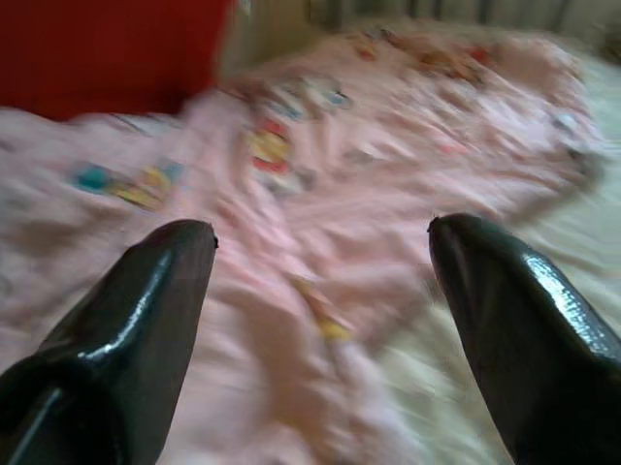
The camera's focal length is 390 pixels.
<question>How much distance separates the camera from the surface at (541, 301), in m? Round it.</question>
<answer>0.06</answer>
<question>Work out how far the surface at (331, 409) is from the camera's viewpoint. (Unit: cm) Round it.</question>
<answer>25</answer>
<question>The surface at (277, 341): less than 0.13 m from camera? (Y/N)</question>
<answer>N</answer>
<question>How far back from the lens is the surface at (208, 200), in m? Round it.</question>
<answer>0.45</answer>
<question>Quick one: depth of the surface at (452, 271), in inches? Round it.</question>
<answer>4</answer>
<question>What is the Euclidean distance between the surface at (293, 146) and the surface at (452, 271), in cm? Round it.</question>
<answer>52</answer>
